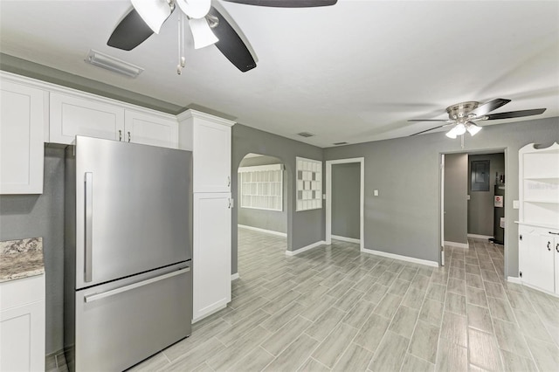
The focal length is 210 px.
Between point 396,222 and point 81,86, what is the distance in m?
5.30

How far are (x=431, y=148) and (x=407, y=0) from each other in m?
3.66

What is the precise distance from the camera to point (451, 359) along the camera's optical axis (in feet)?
6.19

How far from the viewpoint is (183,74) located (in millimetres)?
2014

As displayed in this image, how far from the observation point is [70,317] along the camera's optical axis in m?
1.72

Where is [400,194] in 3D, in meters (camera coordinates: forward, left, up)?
(4.47, -2.52, -0.17)

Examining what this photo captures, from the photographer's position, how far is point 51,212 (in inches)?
76.5

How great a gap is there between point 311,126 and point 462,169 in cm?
424

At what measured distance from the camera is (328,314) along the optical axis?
8.40 feet

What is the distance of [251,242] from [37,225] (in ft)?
14.5

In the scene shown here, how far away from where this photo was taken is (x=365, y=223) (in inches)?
194

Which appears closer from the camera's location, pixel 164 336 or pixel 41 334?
pixel 41 334

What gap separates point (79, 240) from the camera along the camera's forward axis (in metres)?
1.57

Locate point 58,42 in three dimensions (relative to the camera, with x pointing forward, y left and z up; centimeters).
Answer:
(159, 164, 106)

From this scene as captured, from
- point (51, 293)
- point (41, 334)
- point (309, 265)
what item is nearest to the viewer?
point (41, 334)

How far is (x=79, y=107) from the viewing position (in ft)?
6.32

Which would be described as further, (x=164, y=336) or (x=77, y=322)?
(x=164, y=336)

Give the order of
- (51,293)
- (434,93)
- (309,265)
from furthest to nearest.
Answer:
(309,265), (434,93), (51,293)

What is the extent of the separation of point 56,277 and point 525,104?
5.44 meters

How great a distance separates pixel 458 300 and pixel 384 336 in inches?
57.9

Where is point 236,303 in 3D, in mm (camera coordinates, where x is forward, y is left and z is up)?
(2795, 563, -1529)

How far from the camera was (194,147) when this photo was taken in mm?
2357
